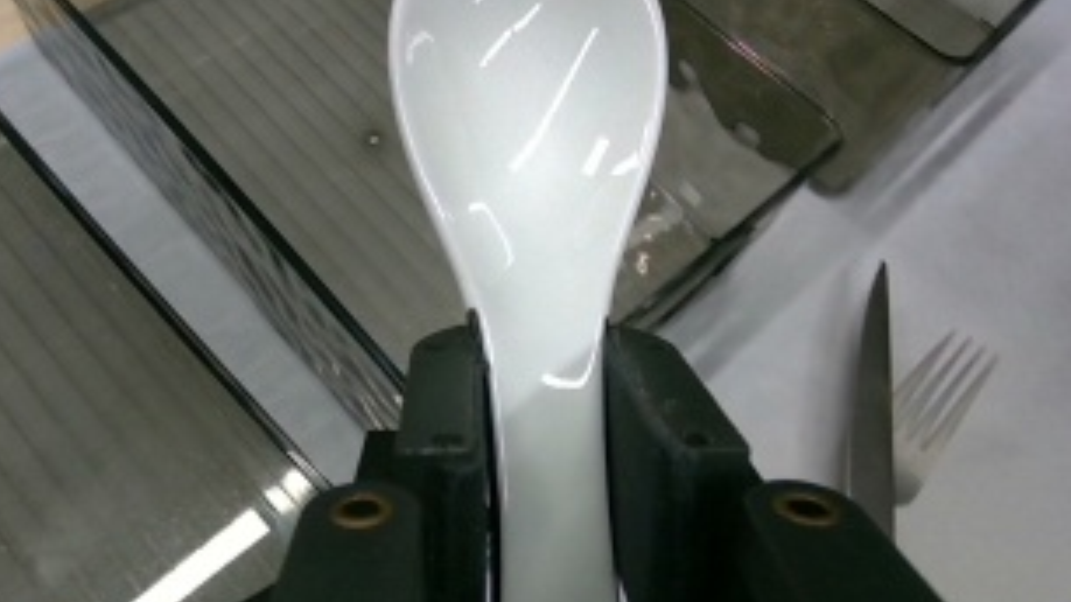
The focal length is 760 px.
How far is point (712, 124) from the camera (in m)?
0.257
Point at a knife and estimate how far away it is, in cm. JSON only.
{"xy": [869, 435], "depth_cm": 26.3}
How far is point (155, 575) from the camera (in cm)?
22.1
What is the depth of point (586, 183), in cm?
9.2
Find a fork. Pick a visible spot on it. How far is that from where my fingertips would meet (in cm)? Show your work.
Where the fingertips would meet: pixel (540, 386), depth ≈ 11.4 cm
Fork: pixel (943, 383), depth ≈ 27.7 cm
Forward = object depth - fingertip depth = 27.7 - 11.4 = 16.3 cm
Right of the fingertips ≈ 16.2 cm
Down from the fingertips ≈ 1.0 cm
Distance = sqrt(forward^2 + right^2 + down^2) = sqrt(16.3^2 + 16.2^2 + 1.0^2) = 23.0 cm
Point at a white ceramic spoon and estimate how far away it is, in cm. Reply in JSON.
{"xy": [523, 29], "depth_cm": 9.2}
